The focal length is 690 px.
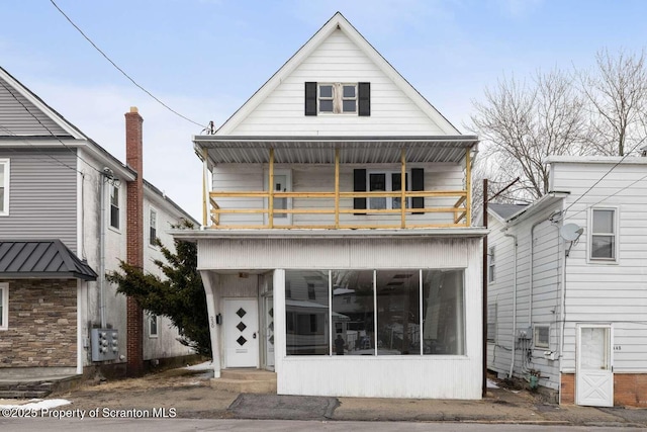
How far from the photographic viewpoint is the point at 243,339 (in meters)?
19.1

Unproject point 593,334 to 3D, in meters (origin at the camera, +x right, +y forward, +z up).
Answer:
(6.83, 17.53, -2.99)

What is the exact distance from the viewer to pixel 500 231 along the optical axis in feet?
76.9

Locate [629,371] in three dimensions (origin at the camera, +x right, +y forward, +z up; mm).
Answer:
(7623, 17297, -3881)

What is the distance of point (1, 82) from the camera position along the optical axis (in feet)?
63.7

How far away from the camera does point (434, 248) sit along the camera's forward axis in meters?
17.8

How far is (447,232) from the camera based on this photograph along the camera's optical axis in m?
17.4

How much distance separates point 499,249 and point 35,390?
15.0m

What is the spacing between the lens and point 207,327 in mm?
20844

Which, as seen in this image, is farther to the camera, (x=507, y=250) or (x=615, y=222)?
(x=507, y=250)

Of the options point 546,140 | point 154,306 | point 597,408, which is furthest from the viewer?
point 546,140

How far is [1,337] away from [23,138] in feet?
17.5

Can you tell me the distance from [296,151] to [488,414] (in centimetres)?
796

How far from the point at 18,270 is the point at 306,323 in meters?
7.43

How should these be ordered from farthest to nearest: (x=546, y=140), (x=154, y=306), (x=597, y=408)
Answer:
(x=546, y=140), (x=154, y=306), (x=597, y=408)

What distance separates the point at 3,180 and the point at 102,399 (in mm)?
6930

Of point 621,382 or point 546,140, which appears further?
point 546,140

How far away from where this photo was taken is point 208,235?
1739 cm

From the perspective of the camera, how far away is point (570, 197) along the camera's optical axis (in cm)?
1756

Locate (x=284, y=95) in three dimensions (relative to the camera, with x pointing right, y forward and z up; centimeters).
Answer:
(-107, 1916, 332)

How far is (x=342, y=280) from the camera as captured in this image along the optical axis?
701 inches

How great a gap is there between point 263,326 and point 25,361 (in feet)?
20.5
